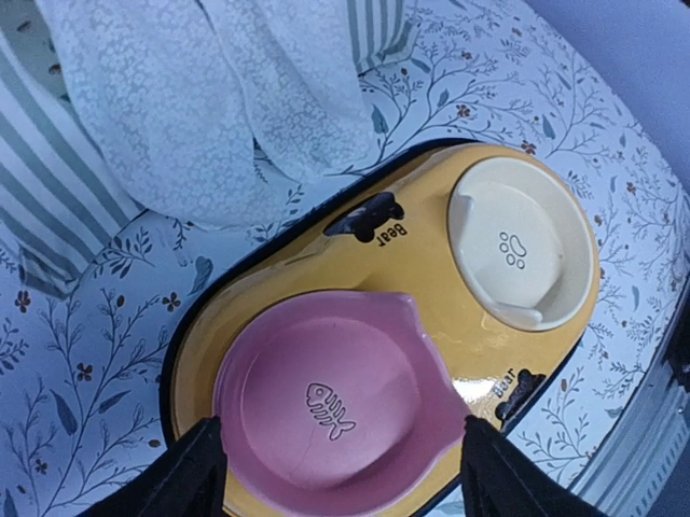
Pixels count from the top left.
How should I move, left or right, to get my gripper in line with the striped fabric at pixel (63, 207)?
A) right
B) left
B
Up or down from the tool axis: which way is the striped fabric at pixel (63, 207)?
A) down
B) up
B
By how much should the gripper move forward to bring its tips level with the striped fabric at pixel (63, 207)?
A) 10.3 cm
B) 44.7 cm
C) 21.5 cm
A
